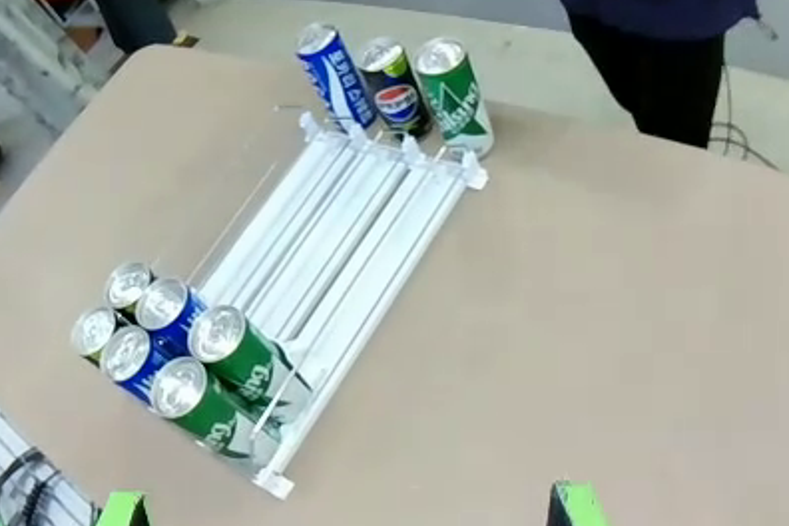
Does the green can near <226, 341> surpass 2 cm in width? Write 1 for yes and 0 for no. 1
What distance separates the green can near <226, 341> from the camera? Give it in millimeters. 557 mm
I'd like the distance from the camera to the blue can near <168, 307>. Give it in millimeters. 599 mm
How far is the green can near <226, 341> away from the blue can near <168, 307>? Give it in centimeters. 7.6 cm
